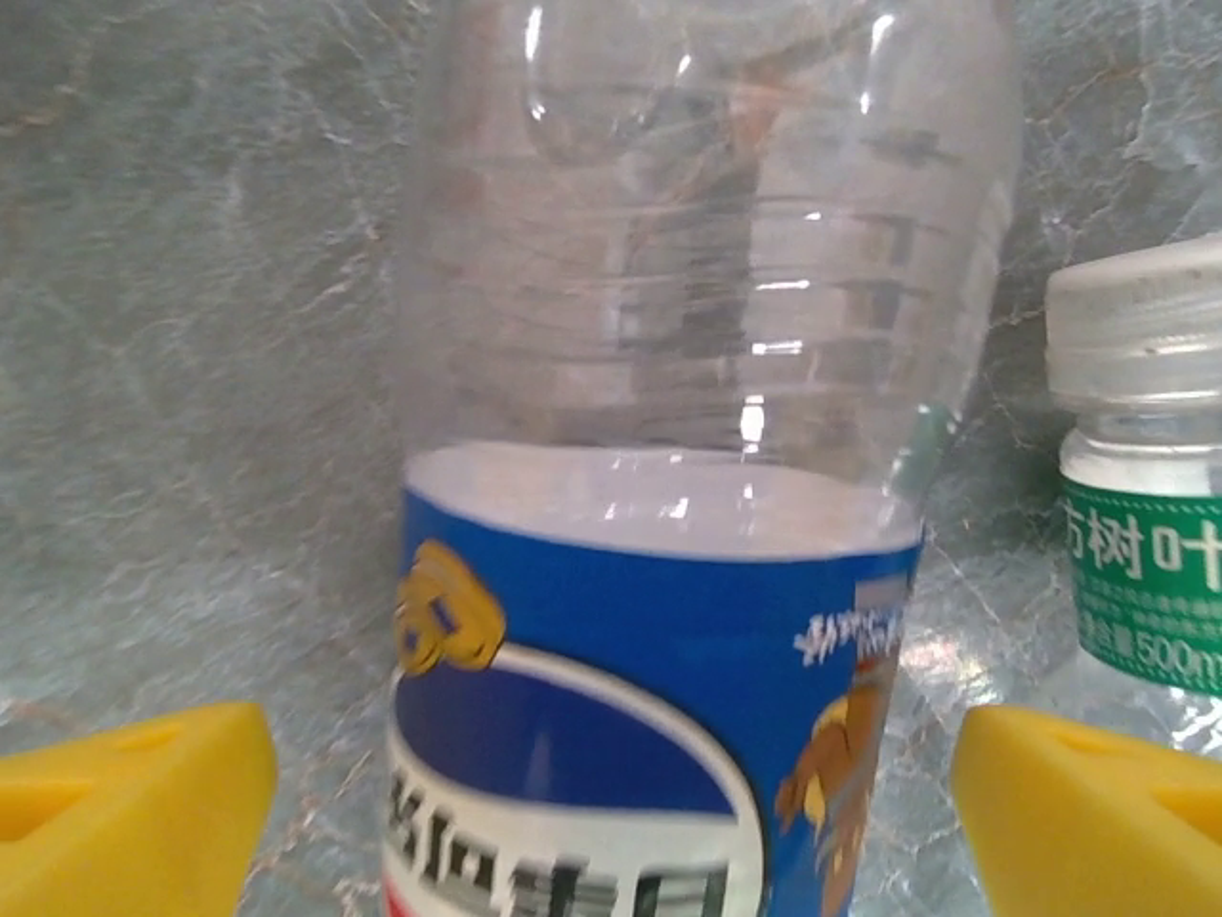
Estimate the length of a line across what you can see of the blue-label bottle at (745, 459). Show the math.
Real span ≈ 8.8 cm
Edges: (407, 449), (934, 466)
Span in pixels = √((934 - 407)² + (466 - 449)²) = 527 px
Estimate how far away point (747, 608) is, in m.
0.071
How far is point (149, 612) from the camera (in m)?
0.121
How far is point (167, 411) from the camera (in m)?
0.115
